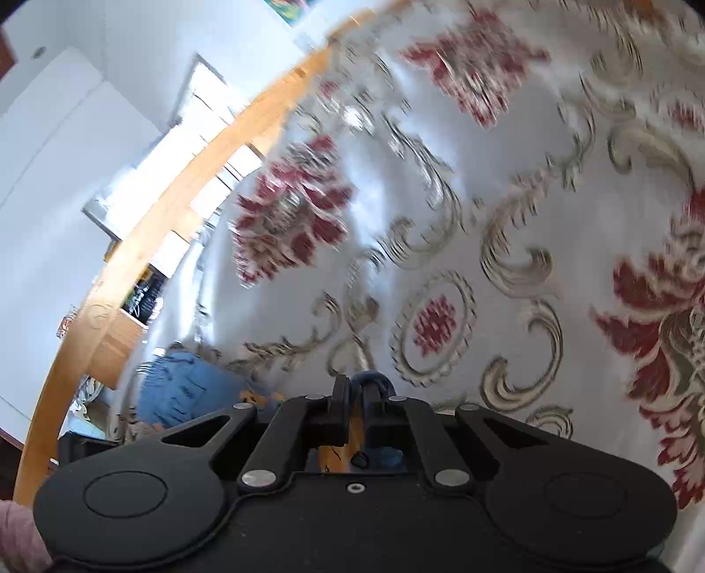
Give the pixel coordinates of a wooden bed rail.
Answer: [132, 265]
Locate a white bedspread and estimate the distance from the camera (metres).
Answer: [507, 212], 0.236 metres
